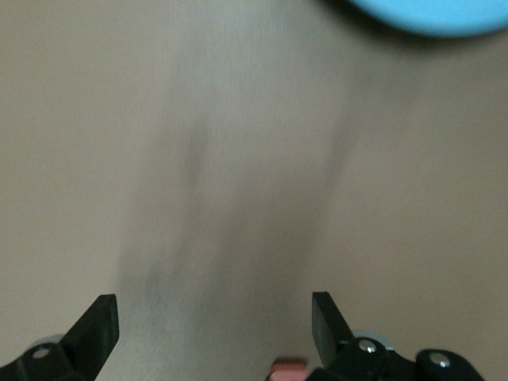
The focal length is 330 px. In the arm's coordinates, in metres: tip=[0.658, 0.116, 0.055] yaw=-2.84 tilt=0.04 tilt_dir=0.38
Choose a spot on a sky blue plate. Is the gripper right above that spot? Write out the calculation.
Sky blue plate: pixel (435, 3)
Spot straight below the gripper: (224, 252)
Gap right in the image ≈ 0.130 m
Gap up in the image ≈ 0.158 m
Image right, in the arm's axes = (cos(yaw), sin(yaw)) = (cos(-2.84), sin(-2.84)) = (-0.955, -0.297)
Image up, in the arm's axes = (-sin(yaw), cos(yaw)) = (0.297, -0.955)
Move = gap right · image right + gap up · image up = 0.130 · (-0.955, -0.297) + 0.158 · (0.297, -0.955) = (-0.077, -0.190) m
New position = tip + move = (0.658, 0.116) + (-0.077, -0.190) = (0.581, -0.074) m
Distance to move = √((-0.077)² + (-0.190)²) = 0.205 m
Lined up (within 0.02 m)? 0.205 ≥ 0.02, so no
